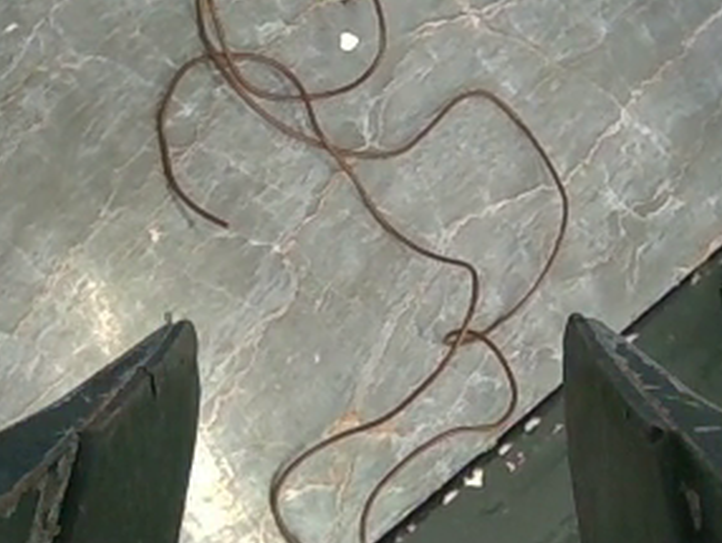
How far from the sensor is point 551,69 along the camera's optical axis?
0.386 meters

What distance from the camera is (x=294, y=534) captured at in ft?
1.042

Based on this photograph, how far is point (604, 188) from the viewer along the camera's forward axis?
39.4cm

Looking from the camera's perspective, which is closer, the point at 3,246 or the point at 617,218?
the point at 3,246

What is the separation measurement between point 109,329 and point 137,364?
0.176 metres

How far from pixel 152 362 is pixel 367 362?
0.697 ft

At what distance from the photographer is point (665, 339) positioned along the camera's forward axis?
40.2cm

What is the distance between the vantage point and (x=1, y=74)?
0.935ft

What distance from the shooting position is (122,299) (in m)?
0.297

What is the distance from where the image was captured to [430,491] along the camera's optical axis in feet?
1.126

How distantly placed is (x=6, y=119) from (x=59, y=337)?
6.4 cm

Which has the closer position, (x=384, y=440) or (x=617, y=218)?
(x=384, y=440)

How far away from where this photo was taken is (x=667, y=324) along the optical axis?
40.2 cm

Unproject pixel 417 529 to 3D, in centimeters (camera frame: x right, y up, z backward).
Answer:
(1.9, -8.7, -33.8)

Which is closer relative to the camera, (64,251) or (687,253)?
(64,251)

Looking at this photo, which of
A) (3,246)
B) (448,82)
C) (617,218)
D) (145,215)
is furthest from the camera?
(617,218)

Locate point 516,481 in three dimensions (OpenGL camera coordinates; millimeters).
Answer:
(56, -75, -359)

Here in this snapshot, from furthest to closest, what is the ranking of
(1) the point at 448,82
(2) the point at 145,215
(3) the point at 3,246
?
(1) the point at 448,82 > (2) the point at 145,215 > (3) the point at 3,246

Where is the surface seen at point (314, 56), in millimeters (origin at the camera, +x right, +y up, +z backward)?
(-16, 73, -335)

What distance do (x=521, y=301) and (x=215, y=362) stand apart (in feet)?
0.393

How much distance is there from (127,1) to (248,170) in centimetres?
6.4

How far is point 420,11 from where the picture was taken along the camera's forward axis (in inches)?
14.08

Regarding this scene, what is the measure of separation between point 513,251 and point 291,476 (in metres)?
0.118
